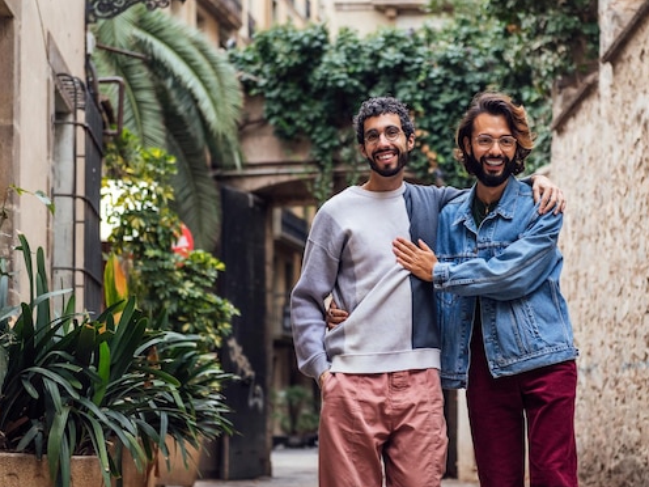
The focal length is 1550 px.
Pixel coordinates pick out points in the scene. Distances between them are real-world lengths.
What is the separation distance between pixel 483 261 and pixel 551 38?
10657mm

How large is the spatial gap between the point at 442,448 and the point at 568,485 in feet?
1.35

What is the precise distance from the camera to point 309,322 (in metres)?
5.11

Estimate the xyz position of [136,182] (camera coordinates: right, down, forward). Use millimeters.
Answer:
(-1608, -521, 13290)

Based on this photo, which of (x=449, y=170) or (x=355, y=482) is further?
(x=449, y=170)

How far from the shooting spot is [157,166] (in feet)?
46.8

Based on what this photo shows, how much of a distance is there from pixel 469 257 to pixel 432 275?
253 mm

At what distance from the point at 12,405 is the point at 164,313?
2.01m

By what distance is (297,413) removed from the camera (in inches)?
1648

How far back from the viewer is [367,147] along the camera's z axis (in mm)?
5141

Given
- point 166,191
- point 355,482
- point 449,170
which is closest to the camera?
point 355,482

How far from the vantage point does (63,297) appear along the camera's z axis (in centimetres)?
921

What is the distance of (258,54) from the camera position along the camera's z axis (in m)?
20.3

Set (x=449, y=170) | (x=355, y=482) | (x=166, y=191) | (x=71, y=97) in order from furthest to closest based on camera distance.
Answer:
1. (x=449, y=170)
2. (x=166, y=191)
3. (x=71, y=97)
4. (x=355, y=482)

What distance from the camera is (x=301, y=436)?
1625 inches

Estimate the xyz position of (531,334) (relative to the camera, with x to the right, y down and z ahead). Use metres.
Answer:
(0.67, 0.29, 4.96)

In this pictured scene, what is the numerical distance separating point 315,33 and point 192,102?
1844 millimetres

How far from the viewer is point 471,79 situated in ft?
62.8

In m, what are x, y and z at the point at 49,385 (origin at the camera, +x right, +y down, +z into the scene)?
(-1.01, 0.52, 5.71)

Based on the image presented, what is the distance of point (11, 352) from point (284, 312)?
40.2 meters

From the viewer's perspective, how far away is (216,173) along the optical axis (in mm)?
20352

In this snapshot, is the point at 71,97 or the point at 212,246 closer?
the point at 71,97
